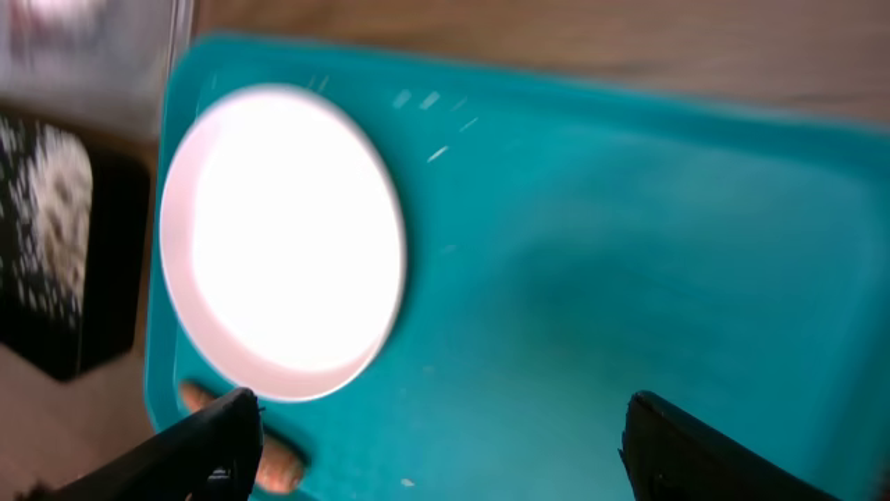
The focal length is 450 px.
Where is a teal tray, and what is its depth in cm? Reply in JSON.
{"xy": [650, 231], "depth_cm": 20.8}
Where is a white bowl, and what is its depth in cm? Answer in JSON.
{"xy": [282, 230], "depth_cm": 28.1}
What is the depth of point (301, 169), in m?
0.27
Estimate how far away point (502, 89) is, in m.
0.22
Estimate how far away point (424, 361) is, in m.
0.26
